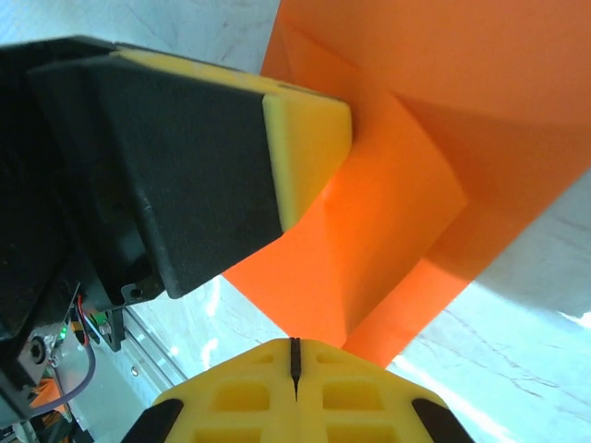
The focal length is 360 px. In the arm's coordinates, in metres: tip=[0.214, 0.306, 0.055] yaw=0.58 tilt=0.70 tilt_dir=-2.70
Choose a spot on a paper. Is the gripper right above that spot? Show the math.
Paper: at (407, 166)
Going straight down, the gripper lands at: (380, 287)
Gap right in the picture ~ 0.005 m
Gap up in the picture ~ 0.043 m
Picture right, in the arm's axes = (cos(yaw), sin(yaw)) = (cos(0.58), sin(0.58)) = (0.836, 0.548)
Picture up, in the arm's axes = (-sin(yaw), cos(yaw)) = (-0.548, 0.836)
Move = gap right * picture right + gap up * picture up = 0.005 * (0.836, 0.548) + 0.043 * (-0.548, 0.836) = (-0.019, 0.039) m
Goal = tip + move = (0.214, 0.306) + (-0.019, 0.039) = (0.195, 0.345) m
Length of the move = sqrt((-0.019)**2 + 0.039**2) = 0.043 m
Lined up (within 0.02 m)? 0.043 >= 0.02, so no
